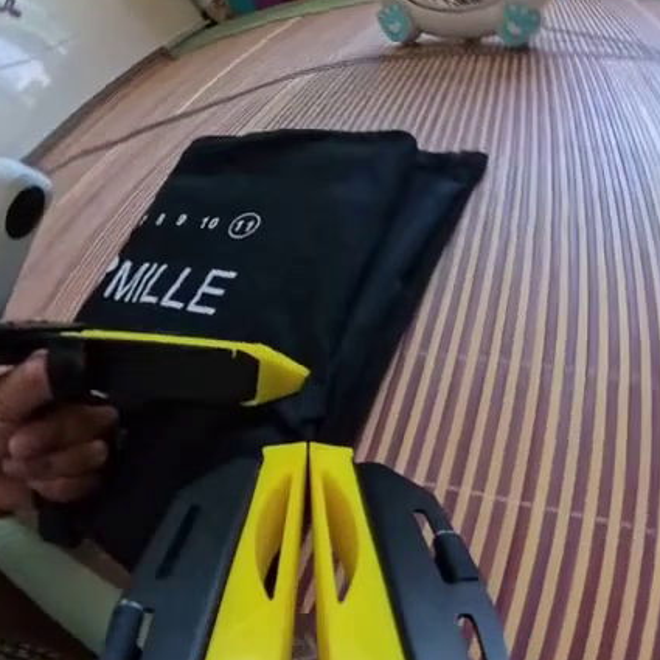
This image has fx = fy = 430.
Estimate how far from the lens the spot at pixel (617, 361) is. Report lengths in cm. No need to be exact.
Approx. 22cm.

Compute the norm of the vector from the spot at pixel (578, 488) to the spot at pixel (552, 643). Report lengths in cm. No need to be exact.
Approx. 7cm.

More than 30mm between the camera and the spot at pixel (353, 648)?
Yes.

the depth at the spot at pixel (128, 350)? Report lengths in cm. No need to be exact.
Approx. 18cm.

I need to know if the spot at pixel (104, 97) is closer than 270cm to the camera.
Yes.

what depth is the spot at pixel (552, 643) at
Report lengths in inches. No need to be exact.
Approx. 5in.

